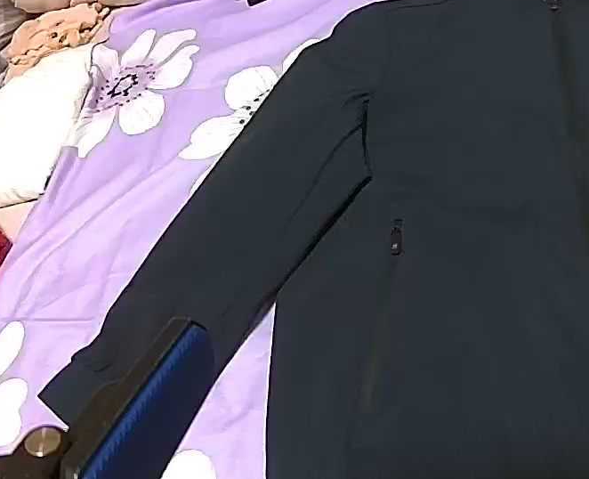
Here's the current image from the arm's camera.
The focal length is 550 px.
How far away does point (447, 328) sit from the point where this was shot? 38.8 cm.
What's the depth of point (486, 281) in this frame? 39.8 cm.
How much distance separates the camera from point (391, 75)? 56.2 cm.
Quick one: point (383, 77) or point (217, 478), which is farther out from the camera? Point (383, 77).
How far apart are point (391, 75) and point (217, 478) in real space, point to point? 43.0 cm.
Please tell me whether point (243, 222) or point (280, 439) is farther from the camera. Point (243, 222).
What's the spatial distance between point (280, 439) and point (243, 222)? 20.3 cm.
